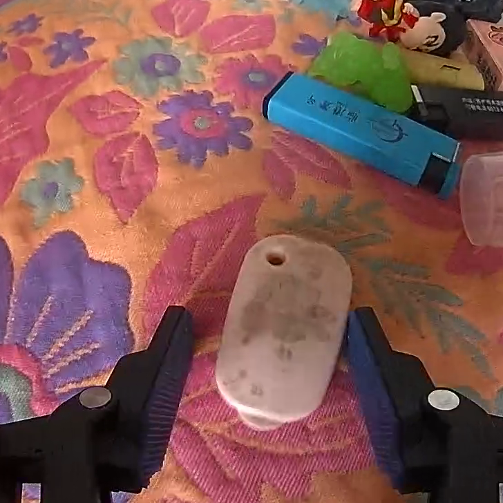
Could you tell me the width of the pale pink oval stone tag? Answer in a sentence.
Side to side, the width of the pale pink oval stone tag is about 0.034 metres.

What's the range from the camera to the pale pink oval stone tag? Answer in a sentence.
The camera is separated from the pale pink oval stone tag by 0.113 metres.

